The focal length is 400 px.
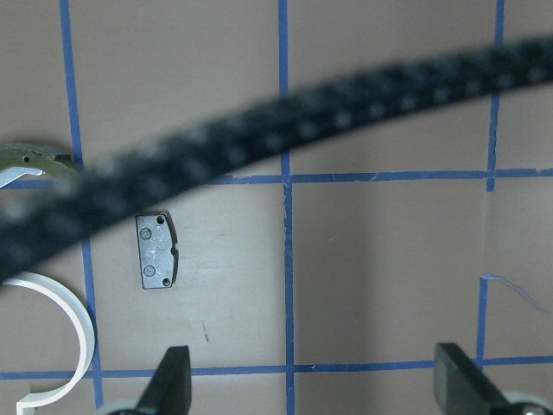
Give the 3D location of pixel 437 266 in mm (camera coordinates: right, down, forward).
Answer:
(194, 70, 490)

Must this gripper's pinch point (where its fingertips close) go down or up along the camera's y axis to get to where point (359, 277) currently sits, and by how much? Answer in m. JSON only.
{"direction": "down", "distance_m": 0.026}

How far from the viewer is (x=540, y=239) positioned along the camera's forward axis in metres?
0.49

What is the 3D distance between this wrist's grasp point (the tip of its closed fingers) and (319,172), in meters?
0.33

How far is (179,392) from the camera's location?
0.13m

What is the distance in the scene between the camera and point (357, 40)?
1.475 feet

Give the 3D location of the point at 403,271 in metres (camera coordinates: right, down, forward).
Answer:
(0.152, 0.076, 0.490)

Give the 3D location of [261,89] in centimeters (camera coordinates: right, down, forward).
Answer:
(-2.0, -13.6, 45.6)

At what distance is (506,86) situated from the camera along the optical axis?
167 mm

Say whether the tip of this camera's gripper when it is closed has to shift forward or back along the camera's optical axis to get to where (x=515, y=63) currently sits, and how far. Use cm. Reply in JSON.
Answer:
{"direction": "forward", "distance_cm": 2.3}

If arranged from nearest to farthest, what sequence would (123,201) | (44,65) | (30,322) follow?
(123,201) → (44,65) → (30,322)

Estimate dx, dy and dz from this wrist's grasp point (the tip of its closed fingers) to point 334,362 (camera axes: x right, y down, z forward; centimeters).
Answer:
(5.8, 13.6, 34.5)

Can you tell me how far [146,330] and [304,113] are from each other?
45.3 centimetres

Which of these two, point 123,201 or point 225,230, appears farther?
point 225,230

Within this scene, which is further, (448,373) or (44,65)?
(44,65)

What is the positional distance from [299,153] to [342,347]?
24.8cm

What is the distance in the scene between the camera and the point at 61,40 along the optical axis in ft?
1.45

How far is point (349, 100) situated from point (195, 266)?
38.7cm

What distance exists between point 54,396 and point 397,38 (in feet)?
1.93

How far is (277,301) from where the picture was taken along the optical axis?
0.49 m

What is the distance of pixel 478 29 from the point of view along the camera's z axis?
451 millimetres

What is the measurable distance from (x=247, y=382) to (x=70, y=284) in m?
0.25

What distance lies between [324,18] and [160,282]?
35.6 cm

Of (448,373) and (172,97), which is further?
(172,97)

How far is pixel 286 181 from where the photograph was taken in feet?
1.54

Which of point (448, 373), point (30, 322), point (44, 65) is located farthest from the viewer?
point (30, 322)

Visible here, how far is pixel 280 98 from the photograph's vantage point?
45.8 centimetres
